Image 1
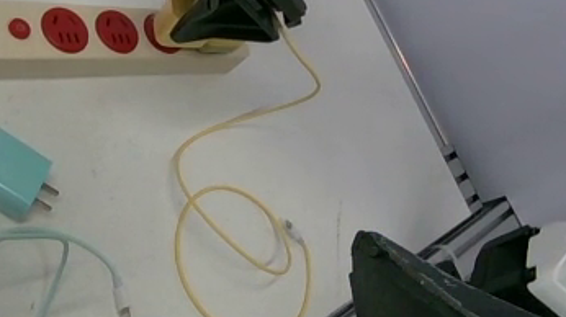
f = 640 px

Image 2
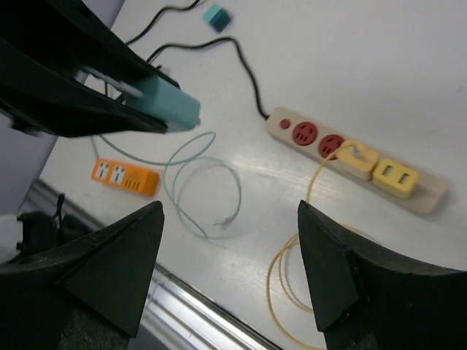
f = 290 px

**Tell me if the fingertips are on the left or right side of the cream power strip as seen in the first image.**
right

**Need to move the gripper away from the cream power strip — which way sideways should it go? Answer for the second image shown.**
left

